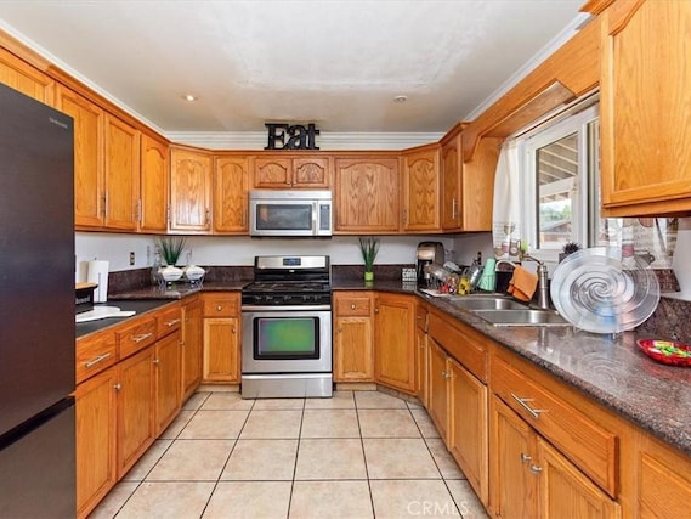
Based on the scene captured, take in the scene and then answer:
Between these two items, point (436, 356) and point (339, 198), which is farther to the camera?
point (339, 198)

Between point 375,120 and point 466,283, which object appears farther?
point 375,120

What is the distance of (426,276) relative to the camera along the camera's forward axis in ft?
11.0

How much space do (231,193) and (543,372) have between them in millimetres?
2906

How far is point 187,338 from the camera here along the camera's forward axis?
2.77 metres

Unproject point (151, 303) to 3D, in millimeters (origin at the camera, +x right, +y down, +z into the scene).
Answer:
(-1272, 285, 2368)

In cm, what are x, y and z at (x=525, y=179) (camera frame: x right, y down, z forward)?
(126, -57, 267)

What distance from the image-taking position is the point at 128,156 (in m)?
2.48

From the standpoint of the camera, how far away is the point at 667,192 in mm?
1057

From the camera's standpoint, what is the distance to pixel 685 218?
1405 mm

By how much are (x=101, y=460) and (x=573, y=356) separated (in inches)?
77.7

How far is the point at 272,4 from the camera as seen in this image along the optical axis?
1.73m

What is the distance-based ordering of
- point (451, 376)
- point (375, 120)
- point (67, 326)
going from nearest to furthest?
1. point (67, 326)
2. point (451, 376)
3. point (375, 120)

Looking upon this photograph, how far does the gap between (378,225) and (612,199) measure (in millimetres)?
2259

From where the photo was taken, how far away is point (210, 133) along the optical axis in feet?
11.7

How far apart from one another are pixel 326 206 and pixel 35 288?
2381 mm

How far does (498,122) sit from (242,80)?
66.3 inches

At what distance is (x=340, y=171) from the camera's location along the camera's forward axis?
342 cm

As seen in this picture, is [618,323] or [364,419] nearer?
[618,323]

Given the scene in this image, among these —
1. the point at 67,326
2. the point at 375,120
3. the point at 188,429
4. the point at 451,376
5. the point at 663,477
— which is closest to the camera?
the point at 663,477

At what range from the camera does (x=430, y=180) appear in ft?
10.7

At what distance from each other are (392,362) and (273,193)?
5.79 ft

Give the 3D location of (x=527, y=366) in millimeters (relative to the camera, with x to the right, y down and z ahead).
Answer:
(618, 364, 1288)
